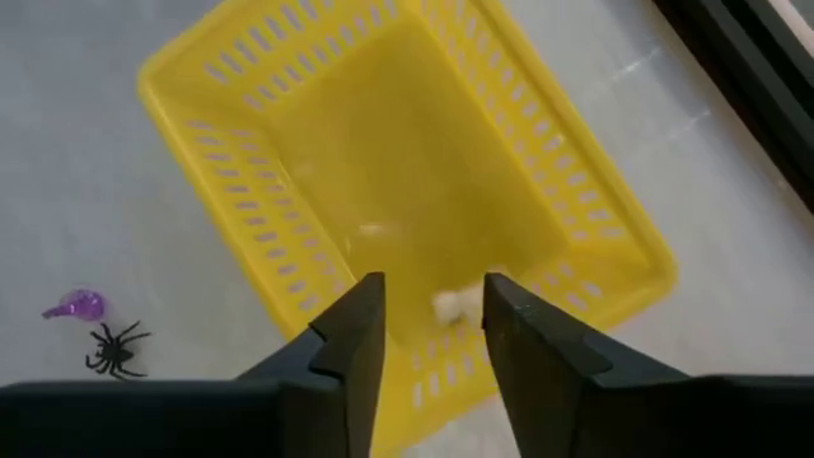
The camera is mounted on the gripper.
> To slide the black spider at pixel (116, 350) away from the centre of the photo, which side of it should I push, left or right?
right
> Suppose a light puff of air blows the black spider at pixel (116, 350) slightly toward the camera's right. Do the black spider at pixel (116, 350) and the small white trinket at pixel (454, 303) end up further apart or closer together?
closer together
